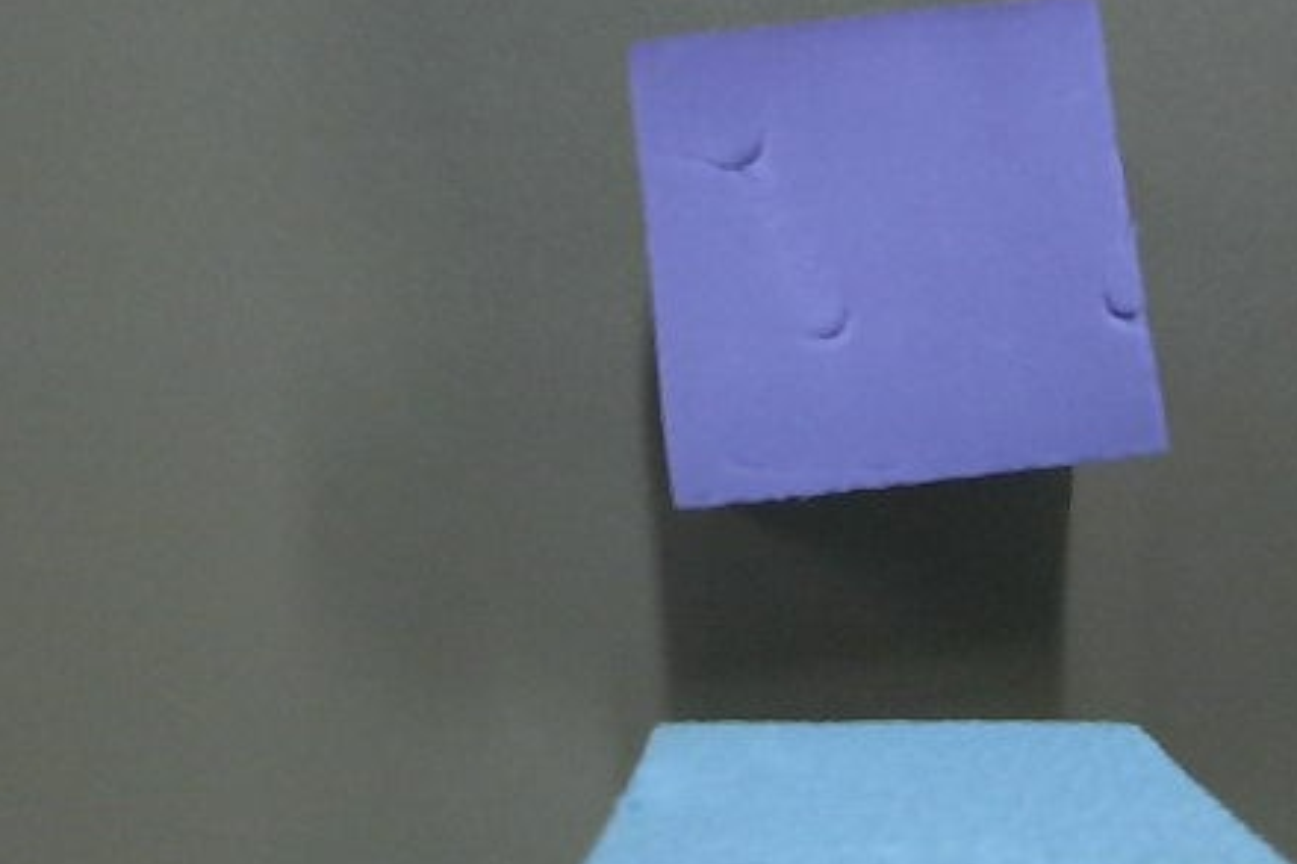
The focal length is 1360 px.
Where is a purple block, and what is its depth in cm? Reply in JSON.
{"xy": [897, 284], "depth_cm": 16.1}
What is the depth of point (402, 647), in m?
0.214
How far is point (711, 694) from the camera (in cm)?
21.3
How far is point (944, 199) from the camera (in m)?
0.162
